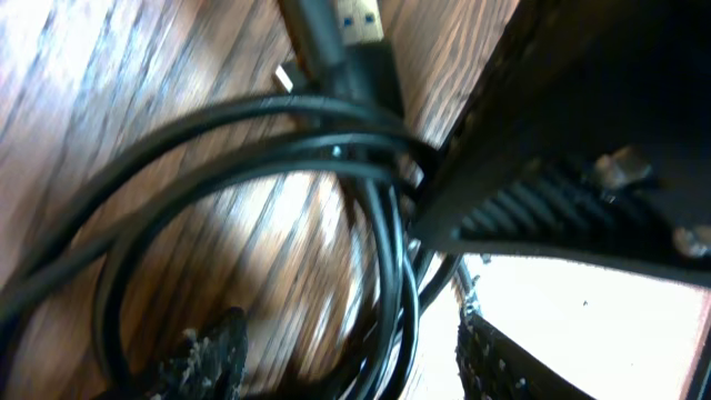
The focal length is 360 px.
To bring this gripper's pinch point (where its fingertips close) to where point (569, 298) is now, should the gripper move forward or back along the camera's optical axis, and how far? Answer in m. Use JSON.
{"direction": "forward", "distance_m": 0.074}

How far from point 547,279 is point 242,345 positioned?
132 millimetres

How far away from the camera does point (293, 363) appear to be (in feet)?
0.35

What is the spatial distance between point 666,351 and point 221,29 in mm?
305

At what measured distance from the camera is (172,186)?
0.269 feet

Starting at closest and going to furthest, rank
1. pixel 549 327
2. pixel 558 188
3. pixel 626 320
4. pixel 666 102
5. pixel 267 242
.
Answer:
pixel 666 102 → pixel 558 188 → pixel 267 242 → pixel 549 327 → pixel 626 320

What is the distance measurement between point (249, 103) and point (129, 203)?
0.117ft

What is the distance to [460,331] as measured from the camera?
94mm

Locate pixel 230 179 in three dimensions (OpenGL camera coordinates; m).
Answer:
(-0.029, 0.005, -0.082)

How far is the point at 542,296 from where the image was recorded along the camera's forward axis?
15.9 cm

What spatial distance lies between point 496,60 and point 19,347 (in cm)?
11.5

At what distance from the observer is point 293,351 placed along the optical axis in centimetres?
10.6

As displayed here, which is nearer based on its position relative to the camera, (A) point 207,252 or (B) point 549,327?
(A) point 207,252

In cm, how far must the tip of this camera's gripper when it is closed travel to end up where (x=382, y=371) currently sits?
2.5

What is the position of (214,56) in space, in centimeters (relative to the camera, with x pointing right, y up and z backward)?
(-3.4, 3.4, -8.5)

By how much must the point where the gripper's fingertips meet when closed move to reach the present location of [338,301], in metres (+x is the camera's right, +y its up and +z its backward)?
(-0.005, 0.003, -0.016)

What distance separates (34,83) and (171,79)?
25 mm

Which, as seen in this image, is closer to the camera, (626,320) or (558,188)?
(558,188)

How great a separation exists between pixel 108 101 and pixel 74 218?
0.085ft

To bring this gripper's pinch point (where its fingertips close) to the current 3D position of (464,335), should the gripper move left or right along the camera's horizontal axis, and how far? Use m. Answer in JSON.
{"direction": "right", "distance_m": 0.028}

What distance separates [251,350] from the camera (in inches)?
3.94

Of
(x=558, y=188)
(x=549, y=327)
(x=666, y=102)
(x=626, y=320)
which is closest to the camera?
(x=666, y=102)

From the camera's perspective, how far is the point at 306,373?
0.11 m

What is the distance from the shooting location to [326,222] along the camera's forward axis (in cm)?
10.5

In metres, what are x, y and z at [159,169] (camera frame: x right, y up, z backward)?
(-0.046, 0.007, -0.083)

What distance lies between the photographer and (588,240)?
0.08 meters

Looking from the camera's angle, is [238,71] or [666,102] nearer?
[666,102]
